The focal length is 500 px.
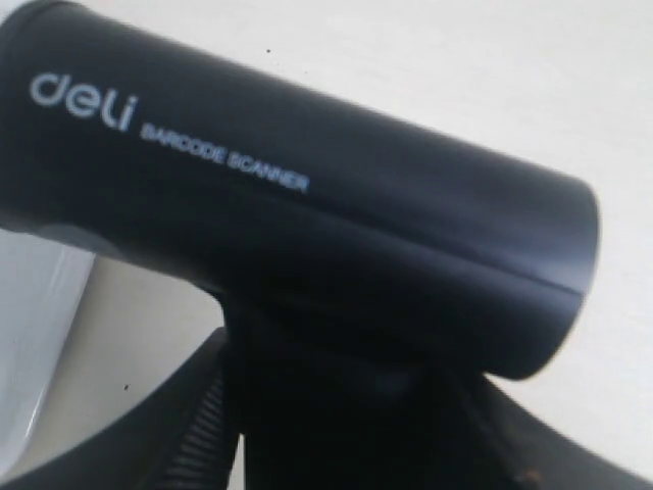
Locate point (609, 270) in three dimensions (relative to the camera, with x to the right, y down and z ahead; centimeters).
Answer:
(10.2, 1.6, 18.2)

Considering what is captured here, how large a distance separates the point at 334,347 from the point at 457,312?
25 millimetres

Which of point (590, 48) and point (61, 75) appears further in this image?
point (590, 48)

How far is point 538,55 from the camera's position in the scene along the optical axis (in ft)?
0.66

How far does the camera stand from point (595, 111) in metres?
0.20

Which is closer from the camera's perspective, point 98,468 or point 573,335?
point 98,468

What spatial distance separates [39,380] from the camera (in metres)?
0.18

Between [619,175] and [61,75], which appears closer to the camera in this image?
[61,75]

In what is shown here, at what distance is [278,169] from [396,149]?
0.81 inches

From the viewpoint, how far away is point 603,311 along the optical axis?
17.9 centimetres

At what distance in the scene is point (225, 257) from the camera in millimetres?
84

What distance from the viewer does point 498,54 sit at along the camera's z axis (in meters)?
0.20

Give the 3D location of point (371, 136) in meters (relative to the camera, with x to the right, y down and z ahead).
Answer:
(0.008, -0.015, 0.086)

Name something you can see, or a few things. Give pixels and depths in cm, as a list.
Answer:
- tray (31,327): 18.5 cm
- black barcode scanner (307,204): 8.1 cm

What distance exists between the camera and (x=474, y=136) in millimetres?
196

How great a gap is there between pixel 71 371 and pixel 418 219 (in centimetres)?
15.5

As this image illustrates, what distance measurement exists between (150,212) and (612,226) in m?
0.17

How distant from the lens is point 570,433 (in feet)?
0.56
